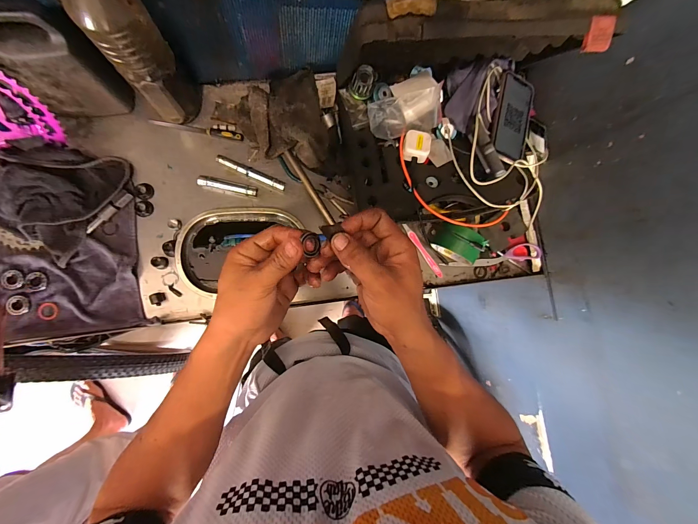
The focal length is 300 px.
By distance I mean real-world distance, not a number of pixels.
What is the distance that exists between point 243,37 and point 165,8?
0.343 ft

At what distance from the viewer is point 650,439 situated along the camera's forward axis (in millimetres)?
455

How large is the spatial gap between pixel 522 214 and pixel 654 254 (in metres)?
0.222

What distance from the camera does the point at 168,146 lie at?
1.754 ft

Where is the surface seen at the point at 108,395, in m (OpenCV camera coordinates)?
(-0.990, 0.551, 1.235)

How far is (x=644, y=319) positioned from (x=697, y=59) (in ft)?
1.137

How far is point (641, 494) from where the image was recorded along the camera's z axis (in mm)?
486

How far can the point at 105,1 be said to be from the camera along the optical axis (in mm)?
315

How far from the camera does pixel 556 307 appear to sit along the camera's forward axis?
601mm

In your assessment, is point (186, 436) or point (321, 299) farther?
point (321, 299)

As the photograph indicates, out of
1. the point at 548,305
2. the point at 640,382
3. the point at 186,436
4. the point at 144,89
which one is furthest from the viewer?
the point at 548,305

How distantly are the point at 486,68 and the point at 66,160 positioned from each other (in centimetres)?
69.7

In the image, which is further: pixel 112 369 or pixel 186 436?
pixel 112 369

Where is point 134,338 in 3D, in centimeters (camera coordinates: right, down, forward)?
(-89.3, 31.7, 124.7)

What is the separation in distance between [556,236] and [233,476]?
64.0cm

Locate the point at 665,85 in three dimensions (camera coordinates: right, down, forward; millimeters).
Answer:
(410, -229, 389)

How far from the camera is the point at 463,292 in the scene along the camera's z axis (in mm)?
926

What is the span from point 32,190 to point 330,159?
0.468 meters

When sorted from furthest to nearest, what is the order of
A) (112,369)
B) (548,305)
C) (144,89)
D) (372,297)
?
(112,369) → (548,305) → (144,89) → (372,297)

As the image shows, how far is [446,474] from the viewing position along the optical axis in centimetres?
24.1

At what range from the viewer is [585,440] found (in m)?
0.577

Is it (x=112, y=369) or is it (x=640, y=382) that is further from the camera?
(x=112, y=369)

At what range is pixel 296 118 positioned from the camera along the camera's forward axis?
1.661 feet
